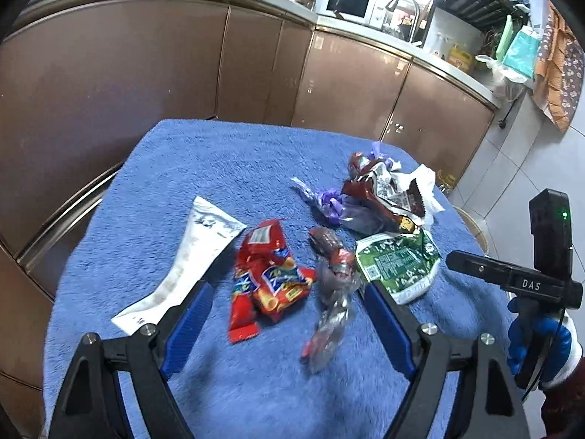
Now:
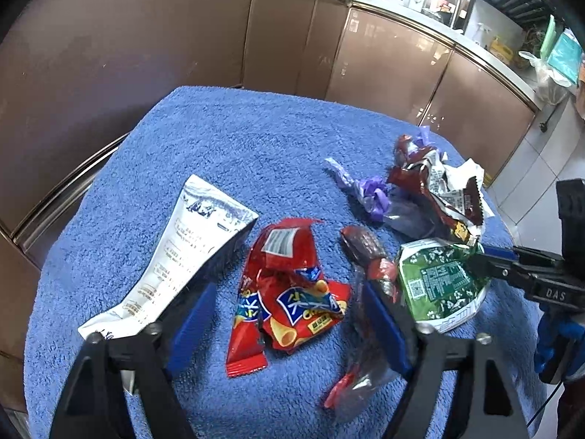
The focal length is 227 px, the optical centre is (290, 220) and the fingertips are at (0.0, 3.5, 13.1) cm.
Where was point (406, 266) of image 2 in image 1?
[361, 256]
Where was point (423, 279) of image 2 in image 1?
[377, 264]
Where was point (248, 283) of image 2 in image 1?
[240, 271]
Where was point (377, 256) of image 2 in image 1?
[336, 247]
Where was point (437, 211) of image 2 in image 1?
[383, 211]
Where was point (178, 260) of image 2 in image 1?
[190, 260]
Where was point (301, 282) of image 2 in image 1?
[276, 261]
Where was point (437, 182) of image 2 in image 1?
[385, 188]
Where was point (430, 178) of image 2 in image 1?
[377, 186]
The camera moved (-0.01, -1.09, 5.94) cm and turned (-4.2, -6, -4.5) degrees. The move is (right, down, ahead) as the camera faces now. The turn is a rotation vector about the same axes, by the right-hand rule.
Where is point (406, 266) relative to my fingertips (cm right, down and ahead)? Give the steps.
Match in image 1: (361, 256)
Lens distortion: too large to triangulate
Estimated depth: about 14.5 cm
Right of the camera: about 8.3 cm
Down from the camera: about 3.3 cm
From the fingertips = (right, down, depth) - fingertips = (8.3, 3.3, 14.5) - (0.0, 3.5, 13.1) = (8.3, -0.2, 1.4) cm
Between the fingers? no
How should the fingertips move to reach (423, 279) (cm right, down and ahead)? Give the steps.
Match in image 1: (377, 264)
Lens distortion: too large to triangulate
Estimated depth: about 14.0 cm
Right of the camera: about 9.7 cm
Down from the camera: about 4.3 cm
From the fingertips = (right, down, depth) - fingertips = (9.7, 4.3, 14.0) - (0.0, 3.5, 13.1) = (9.7, 0.8, 0.9) cm
Between the fingers? no
